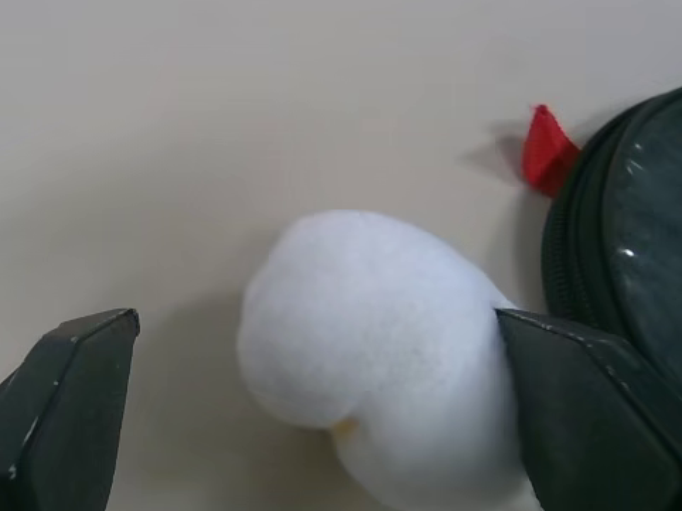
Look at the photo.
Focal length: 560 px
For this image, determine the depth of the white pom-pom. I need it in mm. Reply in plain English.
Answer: It's roughly 90 mm from the lens.
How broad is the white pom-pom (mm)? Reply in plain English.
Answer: About 53 mm across.
